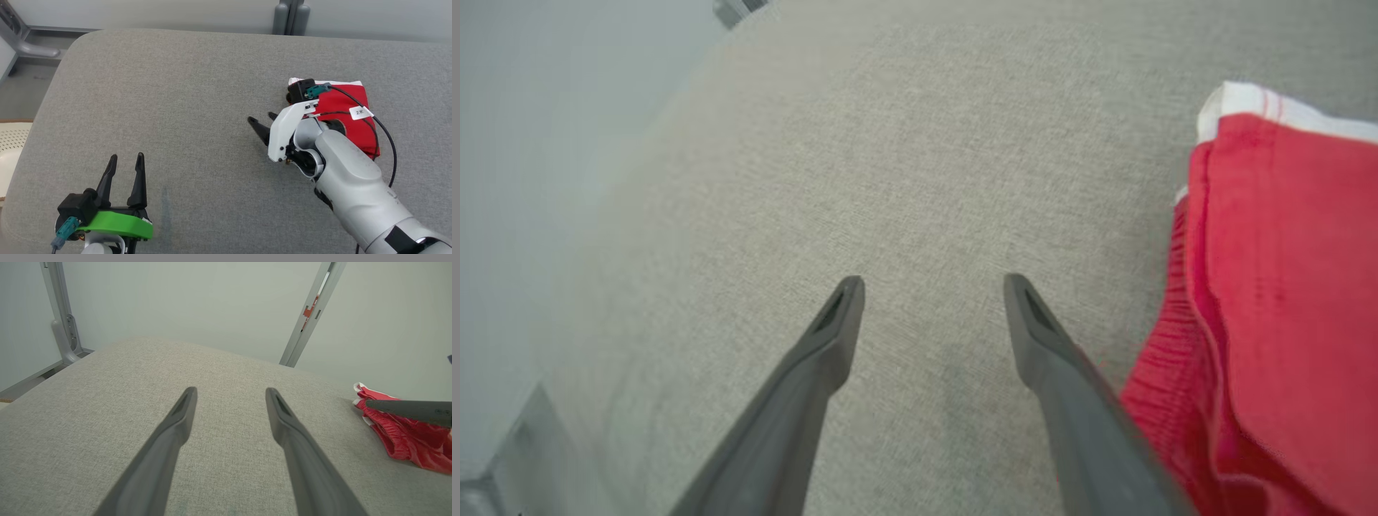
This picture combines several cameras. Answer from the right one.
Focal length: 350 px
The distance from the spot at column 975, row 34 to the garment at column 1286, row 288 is 23.2cm.
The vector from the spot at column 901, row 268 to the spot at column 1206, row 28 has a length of 21.0cm.
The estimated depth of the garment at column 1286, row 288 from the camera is 8.5cm.
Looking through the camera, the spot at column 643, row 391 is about 23.6cm away.
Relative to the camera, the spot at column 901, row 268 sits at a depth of 18.6cm.
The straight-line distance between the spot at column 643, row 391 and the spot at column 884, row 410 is 18.9cm.
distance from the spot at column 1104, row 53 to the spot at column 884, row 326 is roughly 19.5cm
